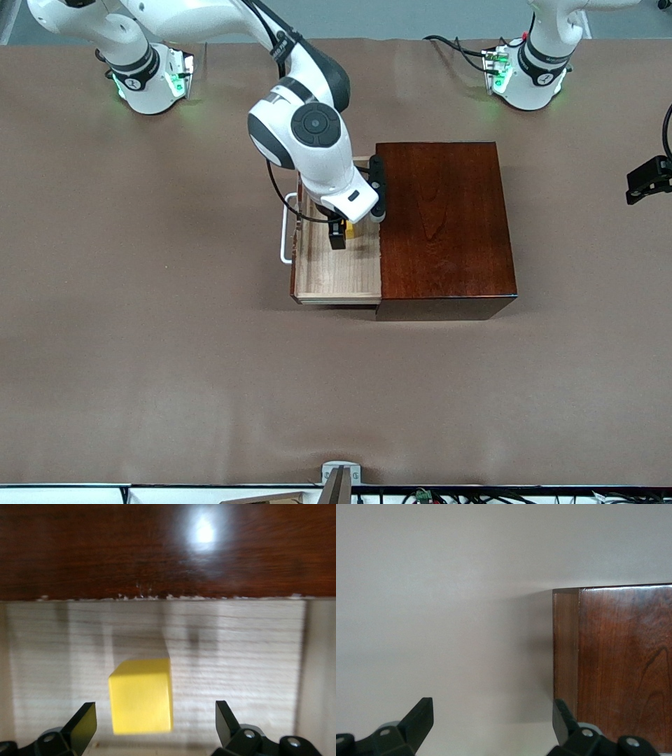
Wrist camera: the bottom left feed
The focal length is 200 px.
<question>Can you estimate how wide the yellow block located at (x=140, y=695) actually is, in centimetres?</question>
<answer>4.4cm</answer>
<question>How far off is the yellow block located at (x=140, y=695) from whoever took this picture, in centimetres?</question>
<answer>14.5cm</answer>
